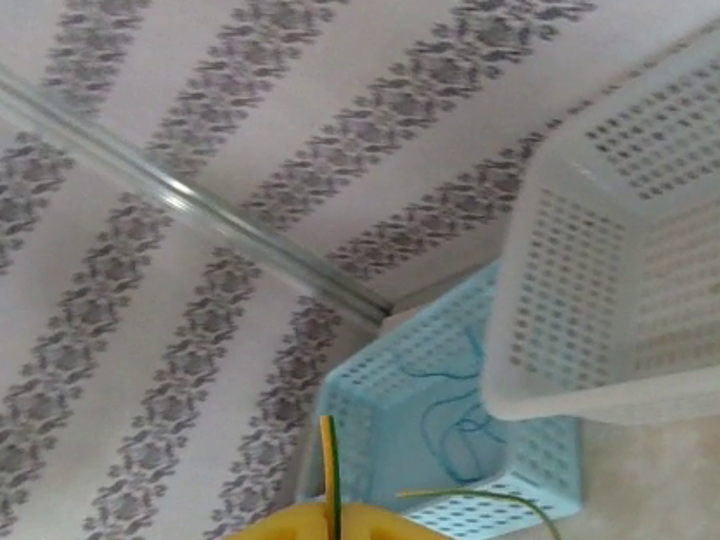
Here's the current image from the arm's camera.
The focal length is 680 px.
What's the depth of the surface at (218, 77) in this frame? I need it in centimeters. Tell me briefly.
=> Approximately 67.6 cm.
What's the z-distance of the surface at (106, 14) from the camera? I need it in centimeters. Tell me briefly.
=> Roughly 64.5 cm.
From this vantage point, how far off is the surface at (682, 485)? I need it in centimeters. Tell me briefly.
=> Roughly 43.7 cm.
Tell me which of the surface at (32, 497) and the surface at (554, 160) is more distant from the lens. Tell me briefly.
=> That would be the surface at (32, 497).
